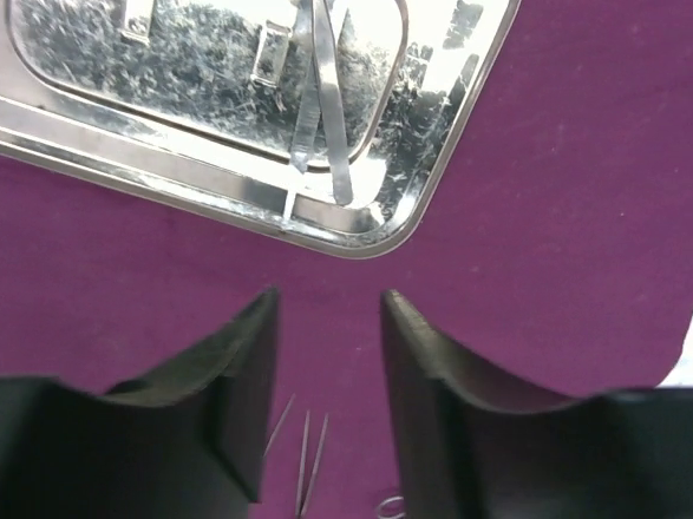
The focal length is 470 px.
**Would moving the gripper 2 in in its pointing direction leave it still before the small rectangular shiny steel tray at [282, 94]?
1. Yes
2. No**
1.

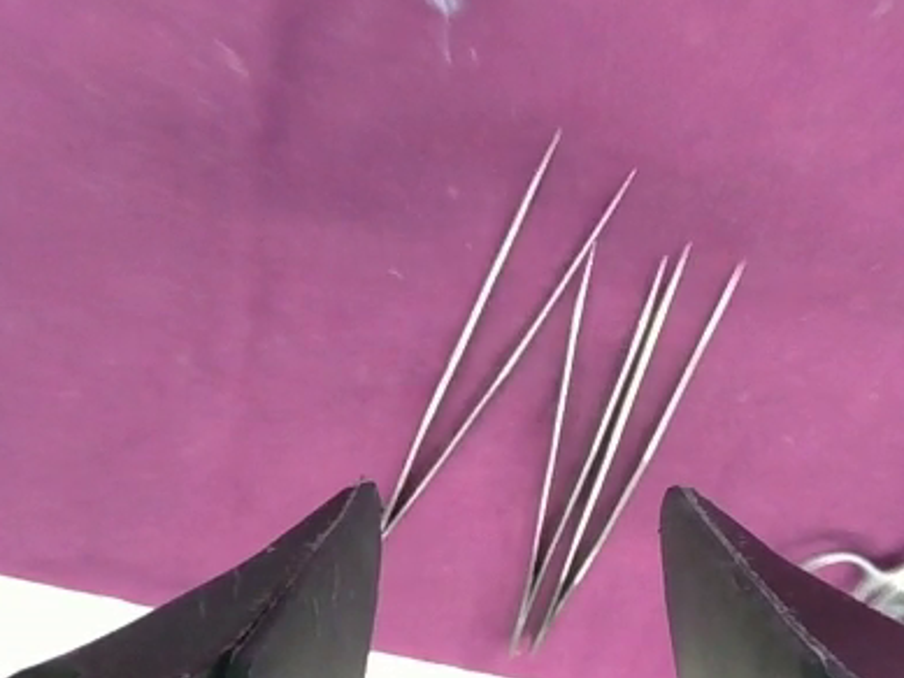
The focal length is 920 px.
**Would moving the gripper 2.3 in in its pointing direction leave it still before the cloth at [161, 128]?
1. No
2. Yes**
2.

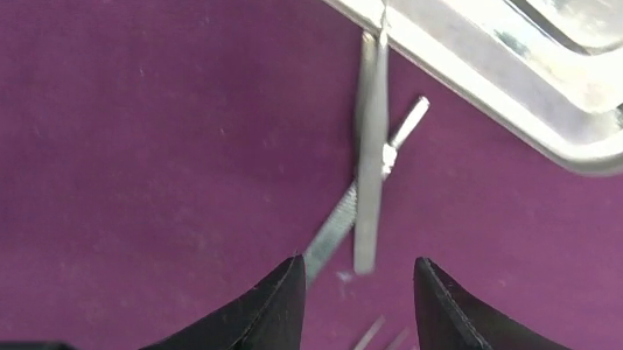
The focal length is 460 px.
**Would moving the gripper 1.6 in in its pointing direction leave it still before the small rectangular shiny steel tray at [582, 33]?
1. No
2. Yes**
2.

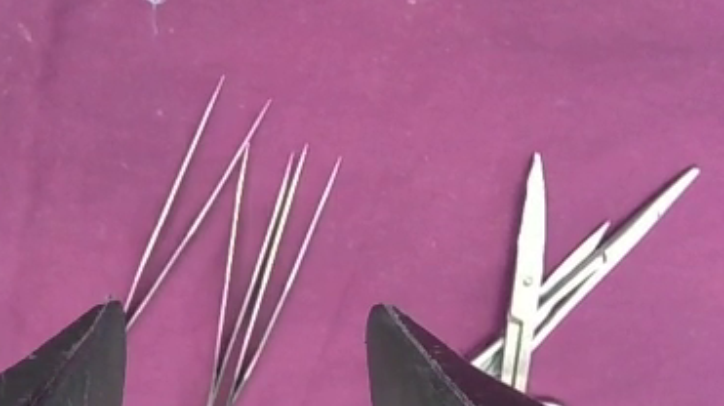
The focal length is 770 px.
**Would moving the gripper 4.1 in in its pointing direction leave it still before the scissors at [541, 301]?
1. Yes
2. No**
2.

